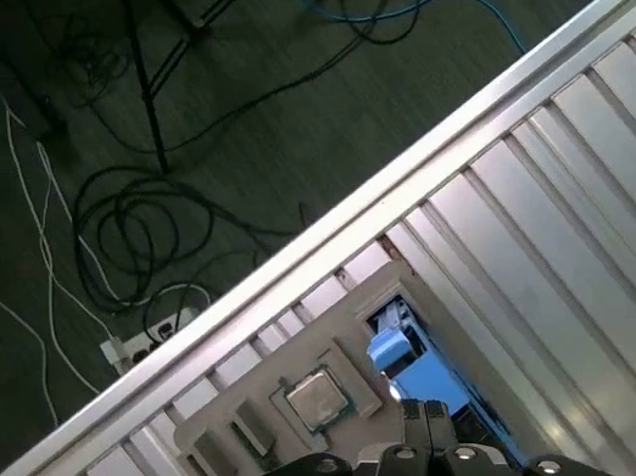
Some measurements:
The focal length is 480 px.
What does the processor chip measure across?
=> Best guess: 3.5 cm.
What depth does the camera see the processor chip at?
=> It's about 33.1 cm away.
